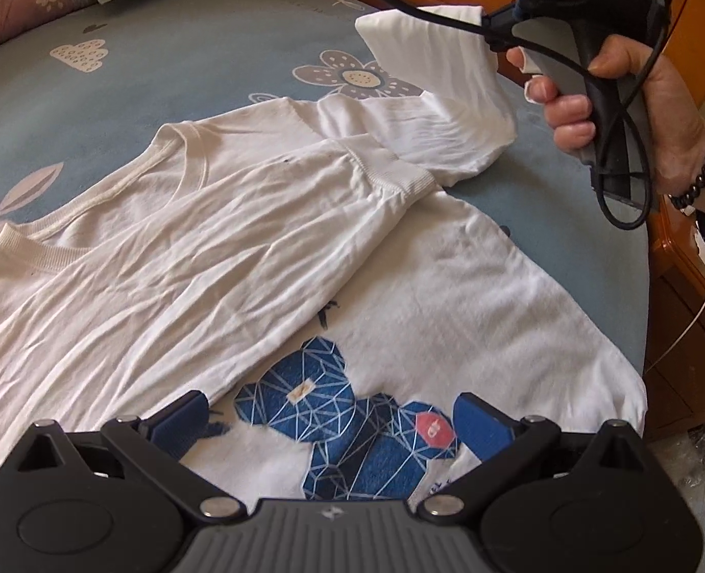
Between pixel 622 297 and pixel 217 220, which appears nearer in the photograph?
pixel 217 220

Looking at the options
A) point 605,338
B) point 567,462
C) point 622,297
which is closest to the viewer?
point 567,462

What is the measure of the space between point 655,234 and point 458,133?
410mm

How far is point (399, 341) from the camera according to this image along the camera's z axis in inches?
9.29

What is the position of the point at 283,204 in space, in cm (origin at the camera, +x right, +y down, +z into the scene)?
(-4.7, -5.6, 25.2)

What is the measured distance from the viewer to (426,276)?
27.0 centimetres

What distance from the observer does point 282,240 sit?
0.236 metres

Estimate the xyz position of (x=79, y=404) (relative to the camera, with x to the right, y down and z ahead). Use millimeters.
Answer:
(-145, 61, 157)

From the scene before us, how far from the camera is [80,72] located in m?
0.303

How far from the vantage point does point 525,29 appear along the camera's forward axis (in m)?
0.171

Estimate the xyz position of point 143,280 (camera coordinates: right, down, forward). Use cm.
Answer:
(-12.2, -0.5, 20.0)

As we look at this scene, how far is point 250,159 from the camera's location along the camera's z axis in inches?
11.02

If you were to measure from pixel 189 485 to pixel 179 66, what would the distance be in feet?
1.421

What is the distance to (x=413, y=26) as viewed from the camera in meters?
0.258

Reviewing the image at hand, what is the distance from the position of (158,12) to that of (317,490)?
65.1 centimetres

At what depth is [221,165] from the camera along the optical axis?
268 millimetres

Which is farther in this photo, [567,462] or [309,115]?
[309,115]

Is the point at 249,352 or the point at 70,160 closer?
the point at 249,352

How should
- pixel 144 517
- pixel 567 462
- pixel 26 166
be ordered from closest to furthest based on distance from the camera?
pixel 144 517 → pixel 567 462 → pixel 26 166

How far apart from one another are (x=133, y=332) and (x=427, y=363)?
0.177 meters

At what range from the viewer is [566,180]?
1.365ft

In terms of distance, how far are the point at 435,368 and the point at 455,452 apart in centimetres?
5.5

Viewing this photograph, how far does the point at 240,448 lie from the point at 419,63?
12.67 inches
